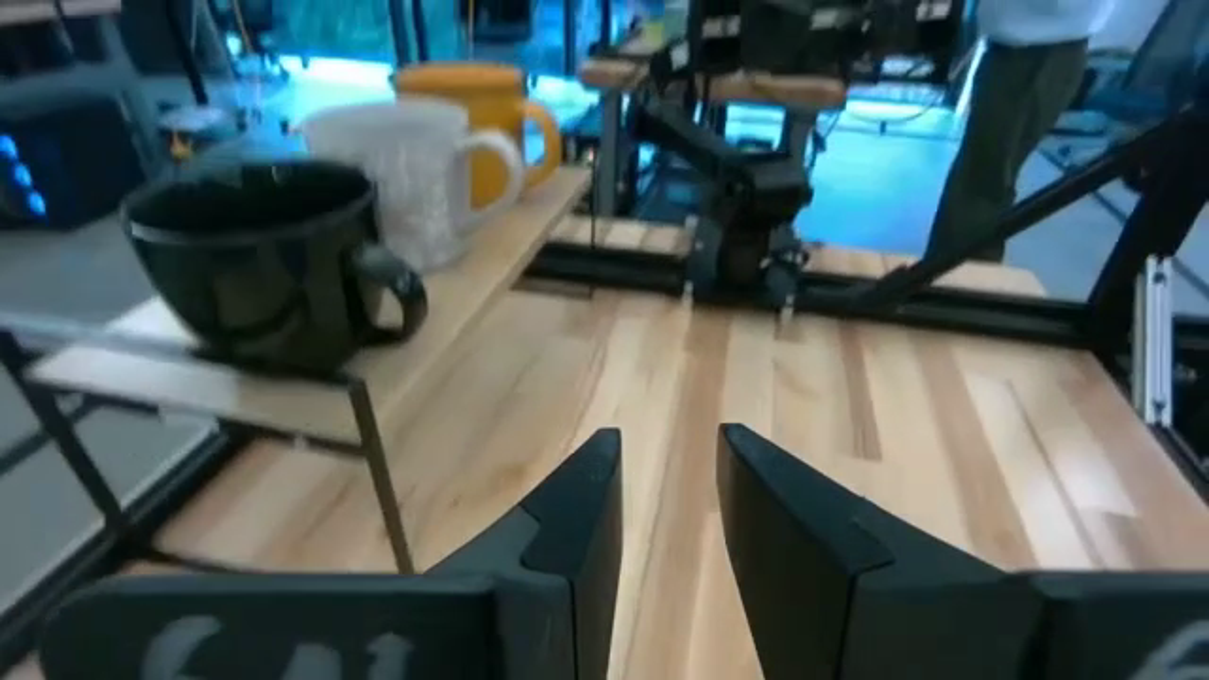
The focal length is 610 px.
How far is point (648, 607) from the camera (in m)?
0.38
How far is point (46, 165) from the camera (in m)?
2.67
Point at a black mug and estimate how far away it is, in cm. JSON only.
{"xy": [267, 261], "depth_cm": 25.8}
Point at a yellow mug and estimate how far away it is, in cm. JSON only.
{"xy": [480, 85], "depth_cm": 47.1}
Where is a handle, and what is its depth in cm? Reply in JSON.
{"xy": [374, 263], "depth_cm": 28.3}
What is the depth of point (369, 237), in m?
0.29
